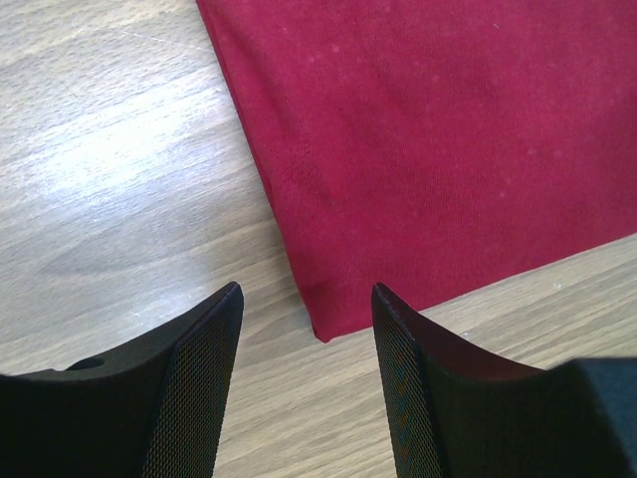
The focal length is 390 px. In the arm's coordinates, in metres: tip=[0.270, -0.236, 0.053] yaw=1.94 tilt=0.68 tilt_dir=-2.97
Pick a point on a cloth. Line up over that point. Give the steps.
Cloth: at (443, 144)
Spot straight below the gripper: (296, 270)
Offset right in the picture ≈ 0.067 m
Offset up in the picture ≈ 0.056 m
Picture right, in the arm's axes = (cos(yaw), sin(yaw)) = (cos(1.94), sin(1.94)) = (-0.361, 0.933)
Picture up, in the arm's axes = (-sin(yaw), cos(yaw)) = (-0.933, -0.361)
Move = offset right × picture right + offset up × picture up = 0.067 × (-0.361, 0.933) + 0.056 × (-0.933, -0.361) = (-0.076, 0.042) m
Goal = tip + move = (0.270, -0.236) + (-0.076, 0.042) = (0.194, -0.194) m
Length of the move = √((-0.076)² + 0.042²) = 0.087 m
Lined up already (within 0.02 m)? 0.087 ≥ 0.02, so no
